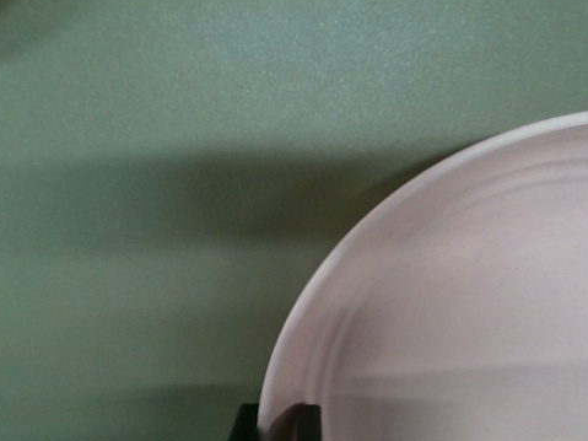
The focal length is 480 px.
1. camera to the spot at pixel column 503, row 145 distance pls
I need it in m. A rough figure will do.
0.12 m
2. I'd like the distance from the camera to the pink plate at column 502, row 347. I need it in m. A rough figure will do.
0.15 m
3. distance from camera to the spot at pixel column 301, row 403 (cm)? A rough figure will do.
15 cm
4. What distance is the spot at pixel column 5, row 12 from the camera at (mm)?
139 mm
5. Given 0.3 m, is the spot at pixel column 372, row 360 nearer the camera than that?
yes
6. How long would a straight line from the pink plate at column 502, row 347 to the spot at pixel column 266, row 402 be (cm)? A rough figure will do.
8 cm
